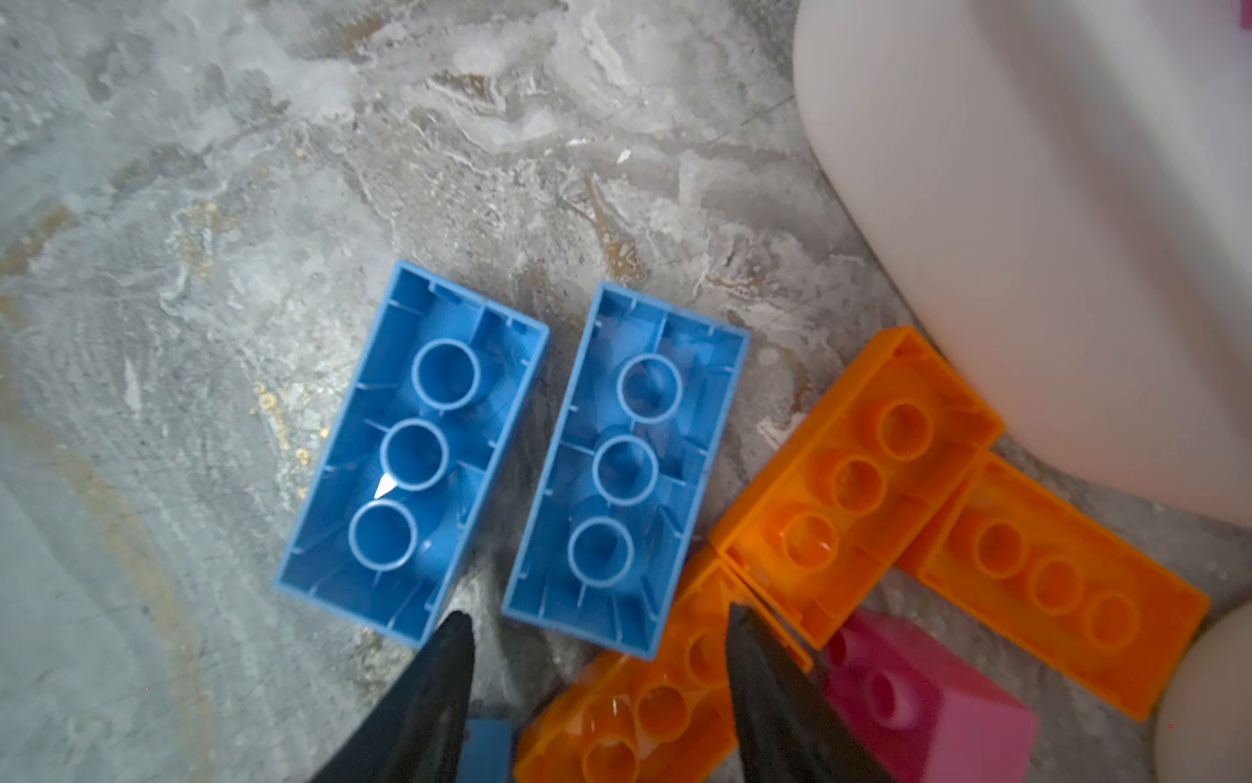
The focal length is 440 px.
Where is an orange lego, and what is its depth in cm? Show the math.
Pixel: (854, 485)
Edge pixels: (761, 595), (950, 370)
Span in pixels = √((950 - 761)² + (595 - 370)²) = 294 px
Real span ≈ 6.6 cm
Depth = focal length · real span / span in pixels = 440 · 6.6 / 294 = 9.9 cm
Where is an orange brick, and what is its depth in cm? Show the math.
Pixel: (1011, 552)
Edge pixels: (1019, 645), (1099, 525)
Span in pixels = √((1099 - 1019)² + (645 - 525)²) = 144 px
Real span ≈ 3.2 cm
Depth = focal length · real span / span in pixels = 440 · 3.2 / 144 = 9.8 cm
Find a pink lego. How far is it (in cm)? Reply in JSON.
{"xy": [945, 729], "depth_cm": 8.2}
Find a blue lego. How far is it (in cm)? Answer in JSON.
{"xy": [658, 365], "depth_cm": 9.0}
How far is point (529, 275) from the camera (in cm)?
10.8
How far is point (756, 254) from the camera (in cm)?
10.9
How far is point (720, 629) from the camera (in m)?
0.101
